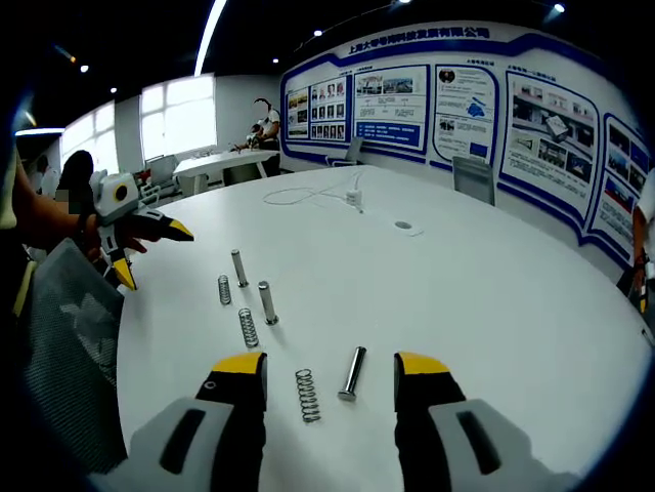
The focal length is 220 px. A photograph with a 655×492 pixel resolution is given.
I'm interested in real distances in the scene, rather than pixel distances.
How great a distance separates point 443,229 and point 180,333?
568mm

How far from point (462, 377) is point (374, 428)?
10.9cm

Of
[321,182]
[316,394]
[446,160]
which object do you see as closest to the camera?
[316,394]

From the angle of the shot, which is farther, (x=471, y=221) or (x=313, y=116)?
(x=313, y=116)

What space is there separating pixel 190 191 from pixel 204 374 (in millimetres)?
2934

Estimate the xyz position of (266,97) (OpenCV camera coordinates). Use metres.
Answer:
(-1.435, -3.482, 3.720)

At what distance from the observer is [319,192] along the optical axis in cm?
70.3

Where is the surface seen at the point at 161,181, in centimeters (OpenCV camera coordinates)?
(-256.4, -109.9, 237.5)

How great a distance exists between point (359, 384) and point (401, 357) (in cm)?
11.3

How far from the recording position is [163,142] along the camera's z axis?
2912 millimetres

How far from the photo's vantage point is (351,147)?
2615 millimetres

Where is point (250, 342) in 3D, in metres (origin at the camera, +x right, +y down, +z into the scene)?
(-0.090, 0.098, 0.215)

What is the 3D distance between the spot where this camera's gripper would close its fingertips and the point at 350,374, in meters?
0.075

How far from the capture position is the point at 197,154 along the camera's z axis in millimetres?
3241

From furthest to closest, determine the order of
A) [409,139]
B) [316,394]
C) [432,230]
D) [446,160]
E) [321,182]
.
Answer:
[409,139]
[446,160]
[321,182]
[432,230]
[316,394]

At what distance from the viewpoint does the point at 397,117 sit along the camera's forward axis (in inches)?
81.32

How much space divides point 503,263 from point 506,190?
5.603 ft

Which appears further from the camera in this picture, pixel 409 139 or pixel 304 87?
pixel 304 87

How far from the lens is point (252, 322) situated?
23.7cm

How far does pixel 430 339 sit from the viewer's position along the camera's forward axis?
22.1 cm

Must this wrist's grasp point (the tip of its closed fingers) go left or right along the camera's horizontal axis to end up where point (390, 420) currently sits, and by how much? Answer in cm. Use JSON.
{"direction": "right", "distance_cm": 4.8}

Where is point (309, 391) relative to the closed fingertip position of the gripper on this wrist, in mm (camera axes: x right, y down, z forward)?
(-24, 65, 47)

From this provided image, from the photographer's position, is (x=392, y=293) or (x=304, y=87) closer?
(x=392, y=293)

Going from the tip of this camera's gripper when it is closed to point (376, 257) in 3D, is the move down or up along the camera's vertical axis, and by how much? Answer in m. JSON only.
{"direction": "up", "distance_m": 0.057}

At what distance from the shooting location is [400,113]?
200.2 centimetres

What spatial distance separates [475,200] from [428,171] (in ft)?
5.009

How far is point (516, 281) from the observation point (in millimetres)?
304
